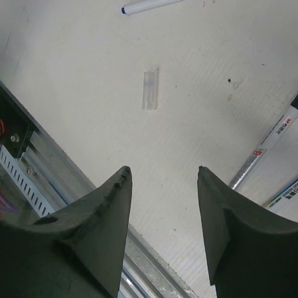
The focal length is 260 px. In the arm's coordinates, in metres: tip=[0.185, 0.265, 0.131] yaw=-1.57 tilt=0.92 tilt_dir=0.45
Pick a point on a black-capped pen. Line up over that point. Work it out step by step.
Black-capped pen: pixel (284, 129)
Where the gripper would land: (224, 151)
Offset right in the image ≈ 0.054 m
Offset up in the image ≈ 0.023 m
Image right, in the arm's axes = (cos(yaw), sin(yaw)) = (cos(-1.57), sin(-1.57)) = (0.001, -1.000)
Image up, in the arm's axes = (-sin(yaw), cos(yaw)) = (1.000, 0.001)
Move = offset right * image right + offset up * image up = 0.054 * (0.001, -1.000) + 0.023 * (1.000, 0.001) = (0.023, -0.054) m
New position = tip + move = (0.185, 0.265) + (0.023, -0.054) = (0.208, 0.211) m
Distance to move = sqrt(0.023^2 + (-0.054)^2) = 0.059 m
Already lined up (within 0.02 m)? 0.059 >= 0.02, so no
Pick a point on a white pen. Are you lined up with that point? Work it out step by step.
White pen: pixel (157, 1)
Where the gripper would land: (224, 151)
Offset right in the image ≈ -0.070 m
Offset up in the image ≈ 0.151 m
Image right, in the arm's axes = (cos(yaw), sin(yaw)) = (cos(-1.57), sin(-1.57)) = (0.001, -1.000)
Image up, in the arm's axes = (-sin(yaw), cos(yaw)) = (1.000, 0.001)
Move = offset right * image right + offset up * image up = -0.070 * (0.001, -1.000) + 0.151 * (1.000, 0.001) = (0.151, 0.070) m
New position = tip + move = (0.185, 0.265) + (0.151, 0.070) = (0.336, 0.335) m
Distance to move = sqrt(0.151^2 + 0.070^2) = 0.166 m
Lined up (within 0.02 m)? 0.166 >= 0.02, so no
